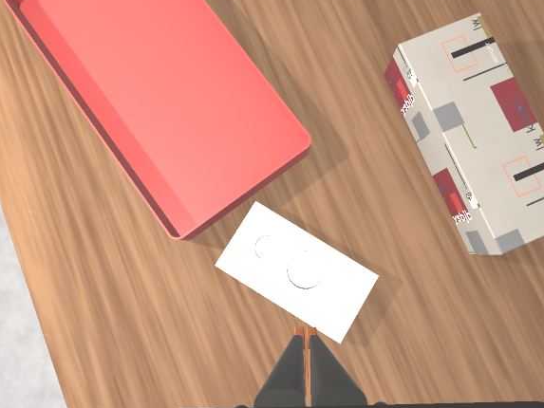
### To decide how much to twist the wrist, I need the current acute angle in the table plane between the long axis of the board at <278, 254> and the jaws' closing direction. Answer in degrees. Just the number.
32

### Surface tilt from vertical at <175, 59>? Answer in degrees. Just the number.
90

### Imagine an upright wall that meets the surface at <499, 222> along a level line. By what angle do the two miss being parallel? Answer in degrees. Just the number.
90

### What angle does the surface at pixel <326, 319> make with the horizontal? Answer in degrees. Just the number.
0

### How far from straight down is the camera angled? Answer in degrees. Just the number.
10

